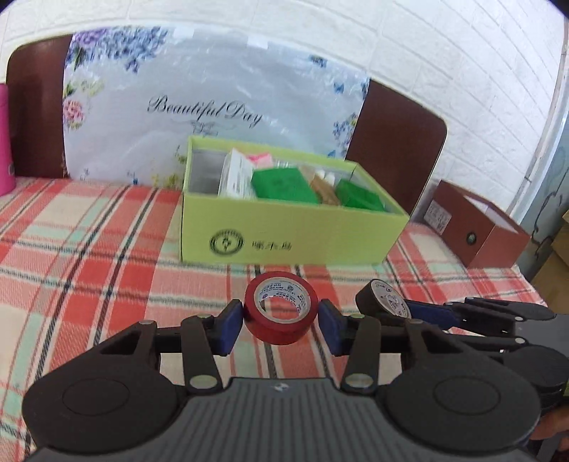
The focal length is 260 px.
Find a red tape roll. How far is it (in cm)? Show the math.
Location: (281, 284)
Edge pixels: (277, 344), (283, 271)
Size in pixels = √((283 - 277)² + (344 - 271)²) = 73 px
Actual size ≈ 4.4 cm
Distance = focal length · actual size / size in pixels = 260 · 4.4 / 73 = 15.7 cm
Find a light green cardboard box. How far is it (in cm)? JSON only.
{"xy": [222, 230], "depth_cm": 26.0}
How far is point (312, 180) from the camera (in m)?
0.335
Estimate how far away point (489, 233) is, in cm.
38.6
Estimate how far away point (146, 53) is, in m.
0.266
